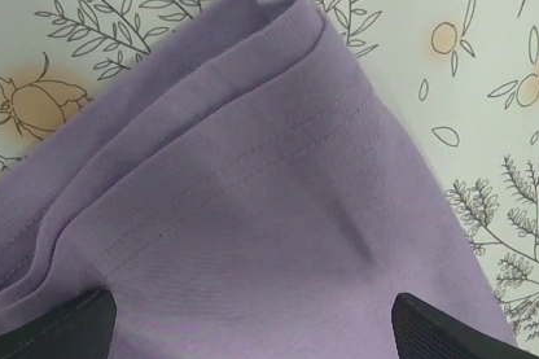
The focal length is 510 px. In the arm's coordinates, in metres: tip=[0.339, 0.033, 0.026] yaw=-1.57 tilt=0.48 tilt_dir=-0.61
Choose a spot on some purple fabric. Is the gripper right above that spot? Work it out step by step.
Purple fabric: at (255, 209)
Spot straight below the gripper: (242, 292)
Gap right in the picture ≈ 0.004 m
Gap up in the picture ≈ 0.028 m
Picture right, in the arm's axes = (cos(yaw), sin(yaw)) = (cos(-1.57), sin(-1.57)) = (0.001, -1.000)
Picture up, in the arm's axes = (-sin(yaw), cos(yaw)) = (1.000, 0.001)
Move = gap right × picture right + gap up × picture up = 0.004 × (0.001, -1.000) + 0.028 × (1.000, 0.001) = (0.028, -0.004) m
New position = tip + move = (0.339, 0.033) + (0.028, -0.004) = (0.367, 0.029) m
Length of the move = √(0.028² + (-0.004)²) = 0.028 m
Lined up (within 0.02 m)? 0.028 ≥ 0.02, so no
